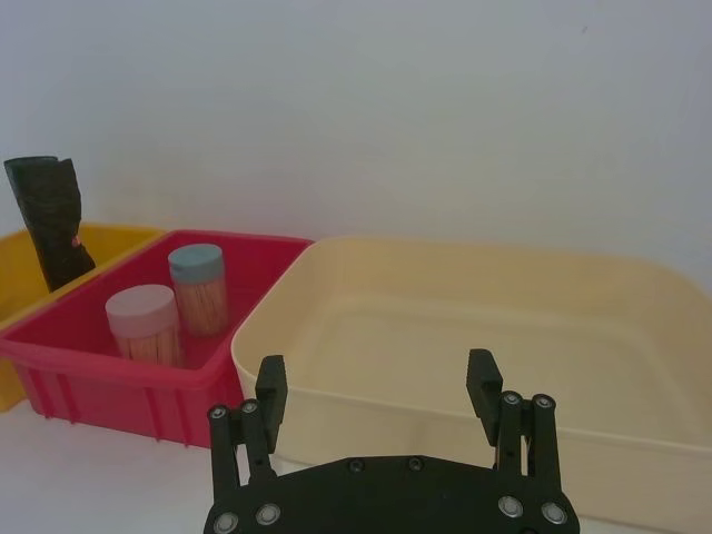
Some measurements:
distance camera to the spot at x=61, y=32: 20.2 in.
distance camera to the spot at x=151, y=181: 23.0 in.
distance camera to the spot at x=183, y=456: 12.5 in.
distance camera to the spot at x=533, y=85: 16.7 in.
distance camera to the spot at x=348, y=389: 14.9 in.
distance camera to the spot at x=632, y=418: 13.6 in.
